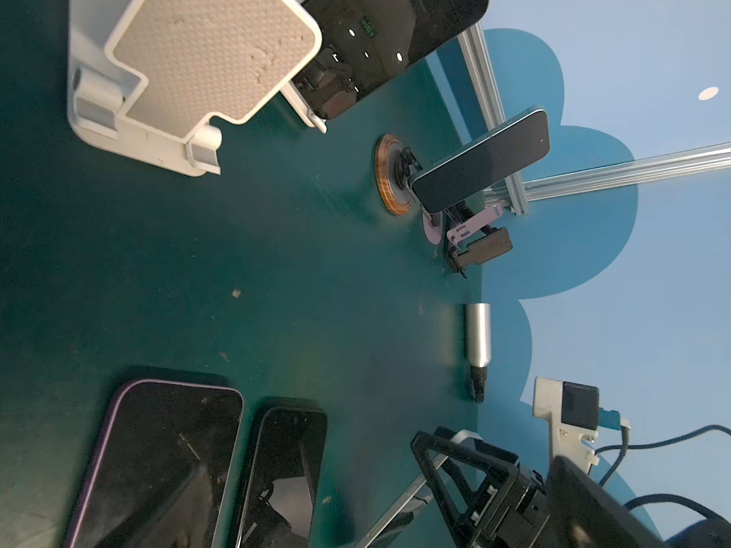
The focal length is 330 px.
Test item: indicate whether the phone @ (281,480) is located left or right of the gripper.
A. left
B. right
A
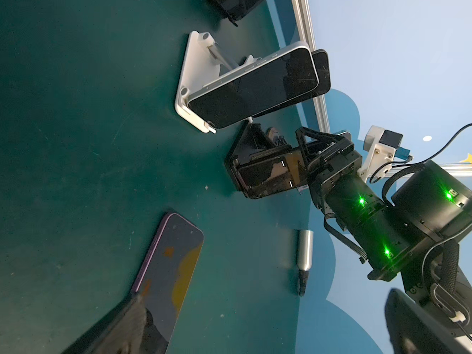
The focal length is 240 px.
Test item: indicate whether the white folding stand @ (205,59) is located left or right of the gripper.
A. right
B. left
B
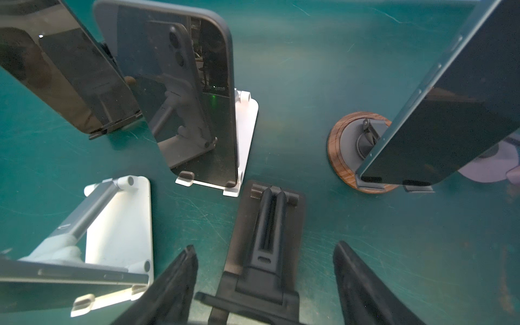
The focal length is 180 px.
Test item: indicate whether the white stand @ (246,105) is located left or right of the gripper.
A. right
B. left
B
